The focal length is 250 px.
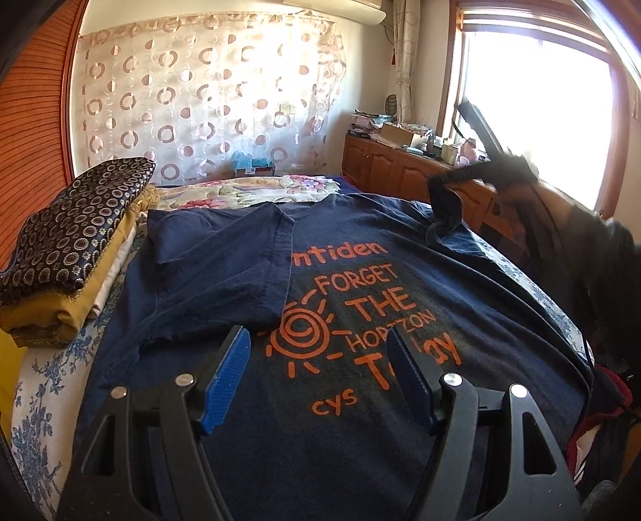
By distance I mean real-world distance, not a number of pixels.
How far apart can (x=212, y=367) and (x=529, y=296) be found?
0.341 m

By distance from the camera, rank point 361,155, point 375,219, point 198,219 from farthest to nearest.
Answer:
point 361,155, point 375,219, point 198,219

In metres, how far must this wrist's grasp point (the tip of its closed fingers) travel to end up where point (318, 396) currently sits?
0.054

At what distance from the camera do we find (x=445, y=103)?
1.456 meters

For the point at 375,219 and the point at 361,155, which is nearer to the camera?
the point at 375,219

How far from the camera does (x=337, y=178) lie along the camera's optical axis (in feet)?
5.001

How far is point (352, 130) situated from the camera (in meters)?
2.032

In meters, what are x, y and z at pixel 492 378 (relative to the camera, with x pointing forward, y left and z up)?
(0.153, -0.147, -0.095)

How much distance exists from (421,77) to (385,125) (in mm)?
649

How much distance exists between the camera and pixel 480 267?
0.282 metres

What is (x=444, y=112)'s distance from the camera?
1.497 meters

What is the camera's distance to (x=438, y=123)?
1.594m

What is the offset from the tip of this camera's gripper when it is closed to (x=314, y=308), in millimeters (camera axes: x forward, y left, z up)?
(82, 3, -3)

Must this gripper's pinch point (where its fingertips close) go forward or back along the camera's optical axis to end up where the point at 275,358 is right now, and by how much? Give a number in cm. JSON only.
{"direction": "forward", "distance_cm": 3.7}

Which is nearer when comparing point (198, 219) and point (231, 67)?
point (198, 219)

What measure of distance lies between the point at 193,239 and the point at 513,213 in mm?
390

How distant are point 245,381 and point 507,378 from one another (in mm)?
217

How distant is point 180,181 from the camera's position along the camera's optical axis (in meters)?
1.707

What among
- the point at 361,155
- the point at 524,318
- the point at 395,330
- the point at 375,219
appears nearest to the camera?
the point at 395,330

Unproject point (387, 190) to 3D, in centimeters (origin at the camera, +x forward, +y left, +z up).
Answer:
(180.1, -53.4, 58.7)

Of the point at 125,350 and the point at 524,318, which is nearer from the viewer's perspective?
the point at 125,350

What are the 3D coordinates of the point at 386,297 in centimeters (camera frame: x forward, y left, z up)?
(23.3, -6.6, -3.1)

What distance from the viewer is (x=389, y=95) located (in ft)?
6.292

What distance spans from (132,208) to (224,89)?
5.972ft

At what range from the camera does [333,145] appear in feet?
6.928

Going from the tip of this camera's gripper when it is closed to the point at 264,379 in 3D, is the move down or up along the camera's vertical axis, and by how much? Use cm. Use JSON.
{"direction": "down", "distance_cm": 4.3}

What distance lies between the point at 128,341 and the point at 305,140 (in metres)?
2.149
